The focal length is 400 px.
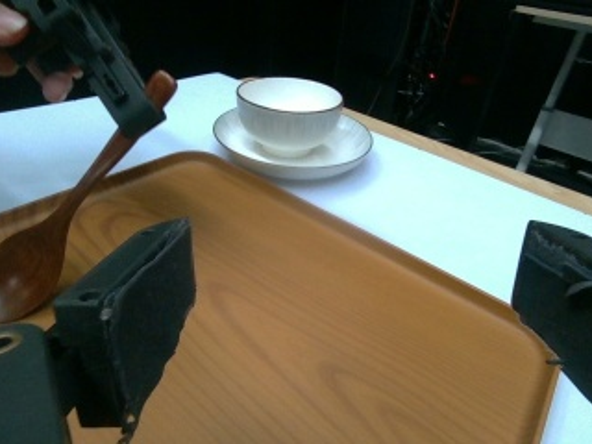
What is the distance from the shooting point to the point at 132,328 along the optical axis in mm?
69

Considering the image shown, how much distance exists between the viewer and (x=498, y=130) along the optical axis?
1.780 metres

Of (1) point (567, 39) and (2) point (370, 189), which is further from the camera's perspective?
(1) point (567, 39)

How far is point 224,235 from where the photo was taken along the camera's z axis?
1.101 ft

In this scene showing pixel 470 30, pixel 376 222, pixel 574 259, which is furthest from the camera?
pixel 470 30

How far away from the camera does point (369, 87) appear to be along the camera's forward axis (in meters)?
1.644

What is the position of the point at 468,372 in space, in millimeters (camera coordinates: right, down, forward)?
(108, 94, 244)

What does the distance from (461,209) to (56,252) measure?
35.5 centimetres

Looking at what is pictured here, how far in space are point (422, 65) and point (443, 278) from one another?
1854 millimetres

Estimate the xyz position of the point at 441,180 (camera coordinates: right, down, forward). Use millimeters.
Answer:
(167, -48, 454)

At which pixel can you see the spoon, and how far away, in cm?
(23, 265), 26.0 cm

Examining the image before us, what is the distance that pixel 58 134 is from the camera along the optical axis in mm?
465

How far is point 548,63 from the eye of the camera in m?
1.556

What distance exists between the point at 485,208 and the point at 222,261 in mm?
277

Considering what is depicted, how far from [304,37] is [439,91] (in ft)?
2.425

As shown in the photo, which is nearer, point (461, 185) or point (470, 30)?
point (461, 185)

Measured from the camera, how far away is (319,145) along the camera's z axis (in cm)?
43.2

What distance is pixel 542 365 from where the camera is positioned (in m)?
0.250

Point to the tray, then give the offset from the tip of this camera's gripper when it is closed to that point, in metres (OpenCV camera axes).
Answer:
(311, 306), offset (-0.003, 0.052, 0.167)
